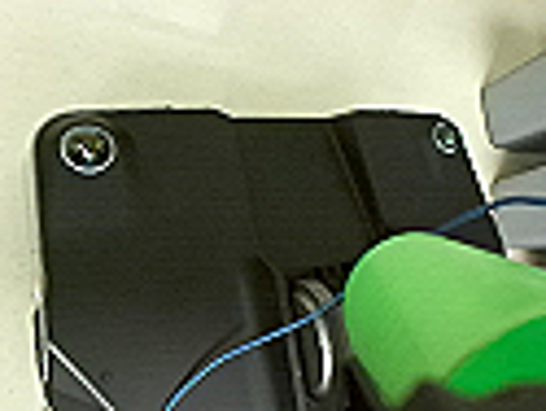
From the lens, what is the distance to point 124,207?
43.4 centimetres

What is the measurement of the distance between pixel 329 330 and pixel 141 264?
20.4cm

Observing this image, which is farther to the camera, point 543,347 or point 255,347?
point 255,347

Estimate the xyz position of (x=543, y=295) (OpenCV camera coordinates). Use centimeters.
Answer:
(9.5, 3.1, 13.3)

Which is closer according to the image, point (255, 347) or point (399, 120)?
point (255, 347)

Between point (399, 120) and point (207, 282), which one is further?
point (399, 120)

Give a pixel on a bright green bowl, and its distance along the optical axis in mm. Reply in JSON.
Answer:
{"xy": [500, 321], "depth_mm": 129}

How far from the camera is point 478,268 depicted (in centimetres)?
16.3

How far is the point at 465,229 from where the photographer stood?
60.0cm

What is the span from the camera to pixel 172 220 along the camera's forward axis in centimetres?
44.2

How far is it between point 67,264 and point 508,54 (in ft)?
3.541

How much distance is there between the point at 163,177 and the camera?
45.5cm

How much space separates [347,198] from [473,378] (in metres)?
0.447

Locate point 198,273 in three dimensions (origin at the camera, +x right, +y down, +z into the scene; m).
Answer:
(-0.079, 0.073, 0.430)

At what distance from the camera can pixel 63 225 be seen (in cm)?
41.2

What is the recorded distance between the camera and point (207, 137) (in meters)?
0.486

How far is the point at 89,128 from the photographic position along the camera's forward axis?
44.2 cm

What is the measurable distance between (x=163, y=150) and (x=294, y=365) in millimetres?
275
